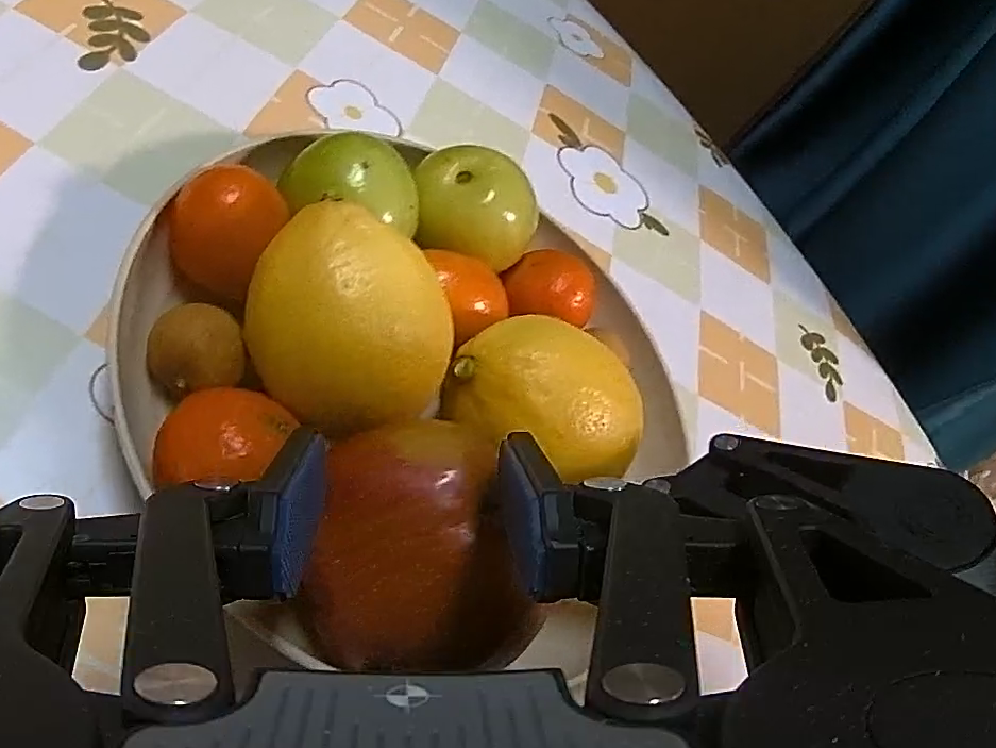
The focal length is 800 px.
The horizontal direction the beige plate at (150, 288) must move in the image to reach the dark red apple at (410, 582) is right.
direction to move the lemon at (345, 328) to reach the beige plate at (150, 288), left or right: left
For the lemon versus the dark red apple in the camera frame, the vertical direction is up.
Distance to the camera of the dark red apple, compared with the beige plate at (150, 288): closer.
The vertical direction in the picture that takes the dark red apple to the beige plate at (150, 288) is up.
